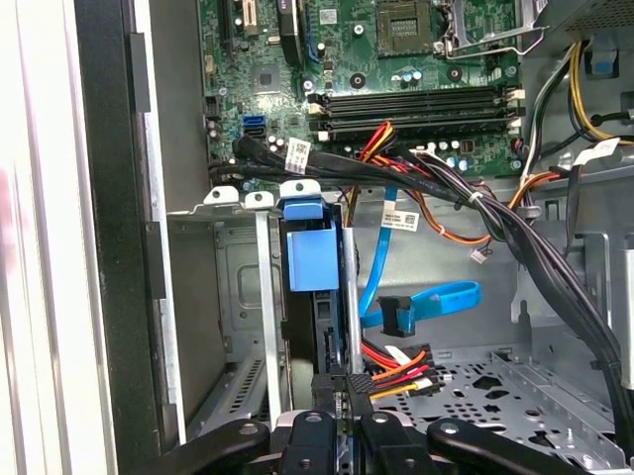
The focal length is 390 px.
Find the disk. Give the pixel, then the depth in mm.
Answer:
(314, 259), 170 mm

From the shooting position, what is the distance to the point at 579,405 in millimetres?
234

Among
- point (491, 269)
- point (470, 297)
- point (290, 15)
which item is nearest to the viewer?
point (470, 297)

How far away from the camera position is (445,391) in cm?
27.1

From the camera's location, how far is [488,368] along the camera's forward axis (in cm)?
30.6

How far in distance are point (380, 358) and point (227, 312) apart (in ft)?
0.48

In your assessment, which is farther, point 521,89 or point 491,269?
point 491,269

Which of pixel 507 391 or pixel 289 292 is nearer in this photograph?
pixel 289 292

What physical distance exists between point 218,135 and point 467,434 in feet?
0.87

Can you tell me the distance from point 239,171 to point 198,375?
131mm

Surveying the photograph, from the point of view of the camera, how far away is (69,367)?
0.34 m

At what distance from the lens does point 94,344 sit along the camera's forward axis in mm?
335

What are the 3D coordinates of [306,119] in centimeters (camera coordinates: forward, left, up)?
(30.5, 0.6, 9.5)

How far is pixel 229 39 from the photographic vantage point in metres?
0.30

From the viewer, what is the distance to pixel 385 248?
0.27 metres

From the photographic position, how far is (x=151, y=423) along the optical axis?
15.7 centimetres

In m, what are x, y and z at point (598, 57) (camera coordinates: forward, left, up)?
(0.306, -0.224, 0.145)

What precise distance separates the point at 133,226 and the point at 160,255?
1.6cm
